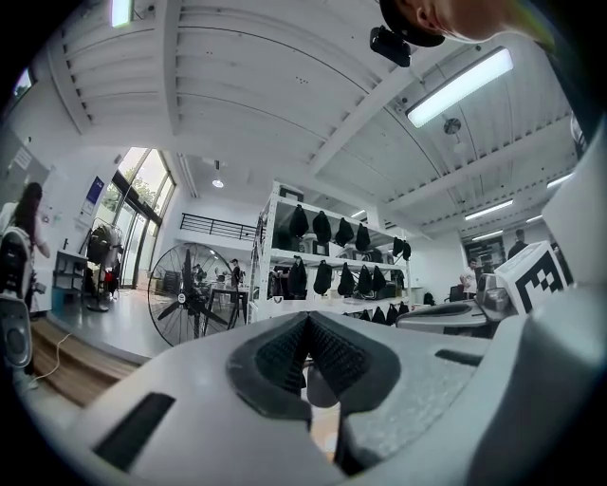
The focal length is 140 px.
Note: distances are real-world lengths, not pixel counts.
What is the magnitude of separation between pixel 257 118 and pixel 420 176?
2.621 m

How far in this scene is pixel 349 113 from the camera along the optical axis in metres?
1.222

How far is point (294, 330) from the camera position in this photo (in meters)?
0.086

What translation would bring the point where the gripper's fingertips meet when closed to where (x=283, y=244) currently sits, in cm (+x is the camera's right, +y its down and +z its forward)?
(-19.0, -2.3, 106.7)

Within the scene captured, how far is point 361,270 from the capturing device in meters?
1.305

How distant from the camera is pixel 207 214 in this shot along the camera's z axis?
219.55 inches

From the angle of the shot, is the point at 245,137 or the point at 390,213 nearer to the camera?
the point at 245,137

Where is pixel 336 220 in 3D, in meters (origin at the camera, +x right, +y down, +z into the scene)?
(0.303, -0.195, 1.360)

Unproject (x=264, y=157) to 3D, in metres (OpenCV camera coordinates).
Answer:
(-0.545, -1.118, 1.712)

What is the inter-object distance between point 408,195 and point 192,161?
6.235 meters

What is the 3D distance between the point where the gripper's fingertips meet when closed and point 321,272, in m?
0.978

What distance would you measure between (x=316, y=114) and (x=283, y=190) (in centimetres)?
99.9

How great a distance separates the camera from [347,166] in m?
2.027

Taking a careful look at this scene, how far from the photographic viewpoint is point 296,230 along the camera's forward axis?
1.076 meters

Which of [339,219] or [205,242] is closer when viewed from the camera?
[339,219]

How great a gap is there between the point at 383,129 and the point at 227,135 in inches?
77.32

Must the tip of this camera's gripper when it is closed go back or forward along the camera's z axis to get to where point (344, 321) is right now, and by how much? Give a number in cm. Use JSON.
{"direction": "back", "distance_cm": 2.2}

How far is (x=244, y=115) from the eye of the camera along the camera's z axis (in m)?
1.251

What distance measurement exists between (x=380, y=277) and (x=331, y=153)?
156.0cm

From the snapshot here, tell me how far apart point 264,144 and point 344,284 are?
1965mm

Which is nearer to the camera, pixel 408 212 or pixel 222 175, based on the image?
pixel 408 212

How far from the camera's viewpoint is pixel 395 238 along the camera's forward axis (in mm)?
1752

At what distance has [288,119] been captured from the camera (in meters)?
1.339

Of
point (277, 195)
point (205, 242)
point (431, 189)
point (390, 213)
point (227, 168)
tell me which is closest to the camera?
point (277, 195)

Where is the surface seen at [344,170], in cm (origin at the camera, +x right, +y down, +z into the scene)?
(63.7, -112.9, 211.2)

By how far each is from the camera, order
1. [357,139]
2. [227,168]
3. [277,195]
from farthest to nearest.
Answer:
[227,168]
[357,139]
[277,195]

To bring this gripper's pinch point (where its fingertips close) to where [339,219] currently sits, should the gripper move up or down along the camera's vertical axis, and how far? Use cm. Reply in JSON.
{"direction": "up", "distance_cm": 25.6}
